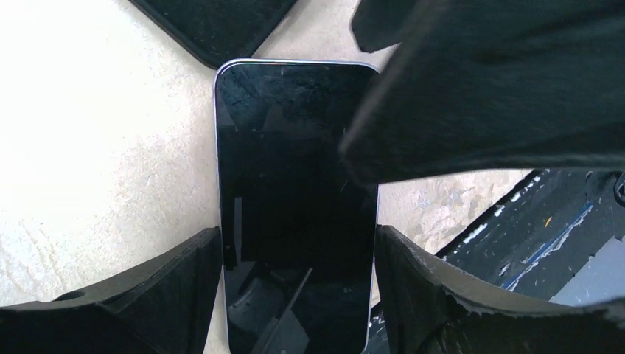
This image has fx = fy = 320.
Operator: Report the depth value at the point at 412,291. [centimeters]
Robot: The estimated depth of the point at 412,291 from the camera is 9.7 centimeters.
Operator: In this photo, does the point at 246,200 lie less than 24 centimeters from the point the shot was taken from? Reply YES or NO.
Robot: YES.
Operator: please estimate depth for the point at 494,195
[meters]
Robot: From where the picture was taken, the point at 494,195 is about 0.230 meters away.
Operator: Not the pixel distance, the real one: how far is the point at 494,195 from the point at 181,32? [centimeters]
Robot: Measured point to point, the point at 494,195 and the point at 181,32 are 22.3 centimeters apart.
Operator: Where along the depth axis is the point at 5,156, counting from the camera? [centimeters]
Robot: The distance between the lens and the point at 5,156 is 11.5 centimeters.
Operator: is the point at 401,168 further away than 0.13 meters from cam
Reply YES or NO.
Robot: NO.
